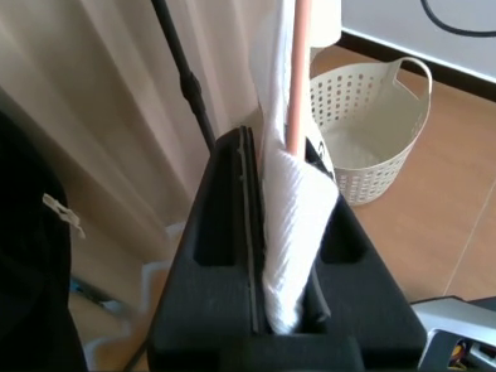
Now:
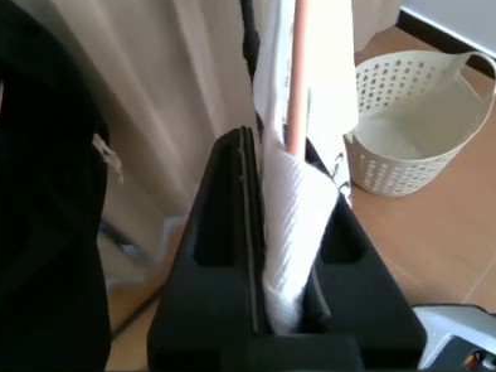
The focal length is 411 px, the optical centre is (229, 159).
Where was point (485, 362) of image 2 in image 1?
[472, 350]
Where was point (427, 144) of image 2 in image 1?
[382, 149]
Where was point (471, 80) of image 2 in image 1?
[408, 83]
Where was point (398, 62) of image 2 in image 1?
[339, 77]
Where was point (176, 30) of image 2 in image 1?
[119, 82]
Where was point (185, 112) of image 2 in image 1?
[142, 158]
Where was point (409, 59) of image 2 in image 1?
[349, 73]
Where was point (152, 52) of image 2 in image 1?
[98, 106]
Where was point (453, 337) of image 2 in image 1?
[438, 331]
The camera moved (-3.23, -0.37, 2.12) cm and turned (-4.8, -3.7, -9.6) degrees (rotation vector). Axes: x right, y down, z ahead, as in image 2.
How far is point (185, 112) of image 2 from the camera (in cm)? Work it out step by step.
Match in image 1: (142, 158)
Lens distortion: small
Corrected for the turn = (142, 158) rotated by (4.8, 3.7, 9.6) degrees = (173, 112)
Parallax in x = 173 − 185 = -12 px
Pixels from centre = 173 − 229 = -56 px
Depth = (focal length × move right − pixels from centre × move ahead) ÷ parallax = (411 × (-3.23) − (-56) × 2.12) ÷ (-12) = (-1327.53 − (-118.72)) ÷ (-12) = -1208.81 ÷ (-12) = 100.7 cm
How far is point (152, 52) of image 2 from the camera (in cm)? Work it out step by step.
Match in image 1: (98, 106)
Lens distortion: small
Corrected for the turn = (98, 106) rotated by (4.8, 3.7, 9.6) degrees = (138, 53)
Parallax in x = 138 − 152 = -14 px
Pixels from centre = 138 − 229 = -91 px
Depth = (focal length × move right − pixels from centre × move ahead) ÷ parallax = (411 × (-3.23) − (-91) × 2.12) ÷ (-14) = (-1327.53 − (-192.92)) ÷ (-14) = -1134.61 ÷ (-14) = 81.0 cm
